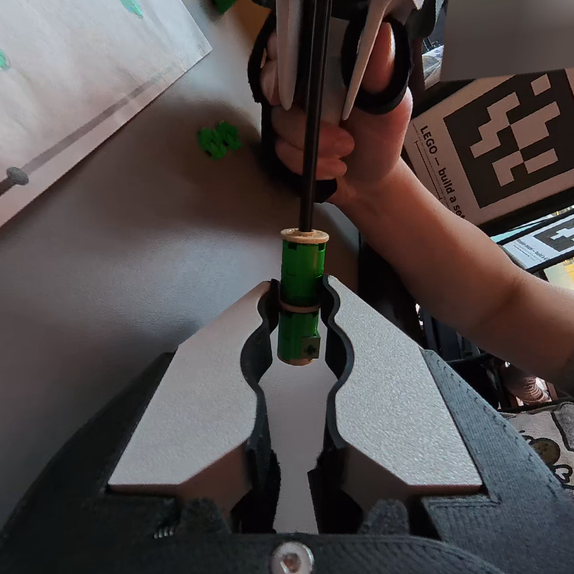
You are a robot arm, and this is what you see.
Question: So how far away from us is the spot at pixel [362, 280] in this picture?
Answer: 32.0 cm.

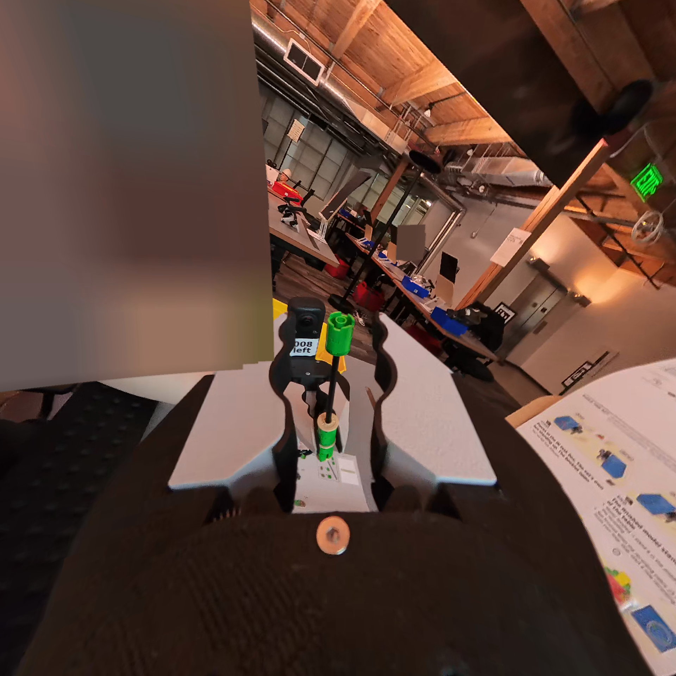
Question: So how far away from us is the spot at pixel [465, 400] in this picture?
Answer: 8.3 cm.

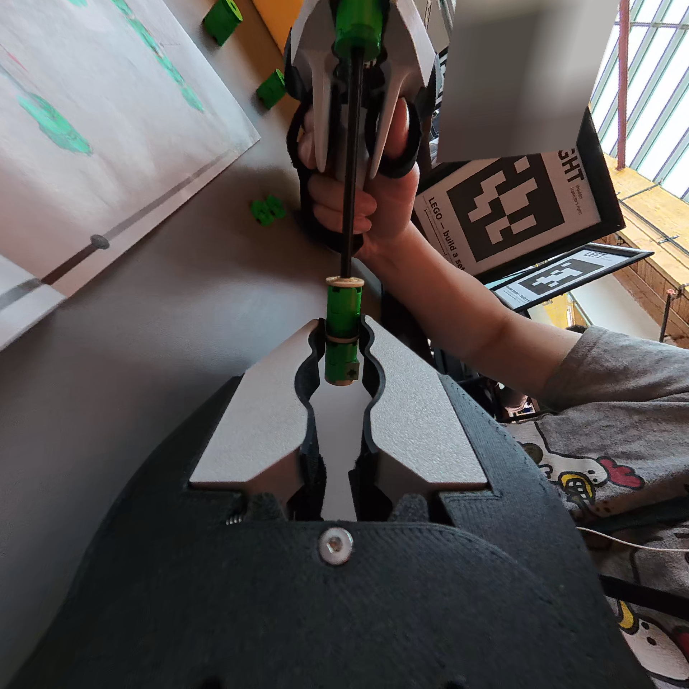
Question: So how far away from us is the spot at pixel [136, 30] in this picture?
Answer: 14.3 cm.

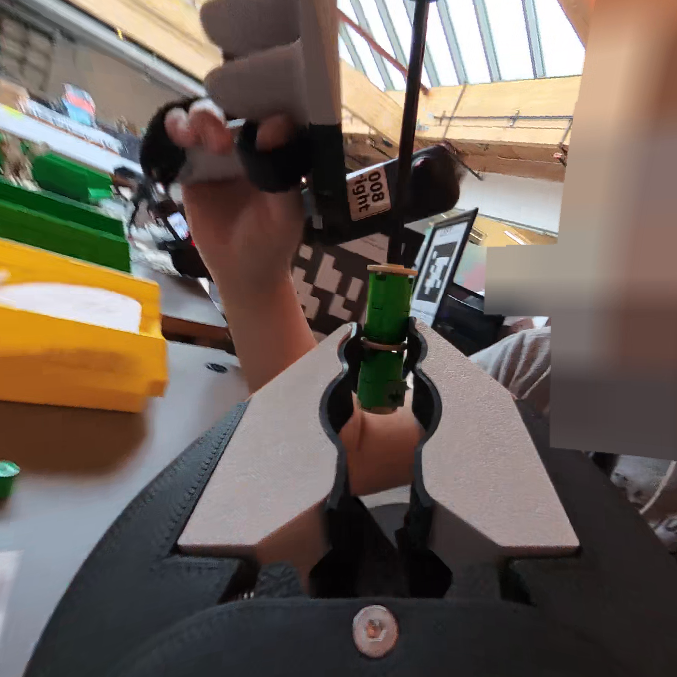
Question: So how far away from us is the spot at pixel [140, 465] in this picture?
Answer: 40.2 cm.

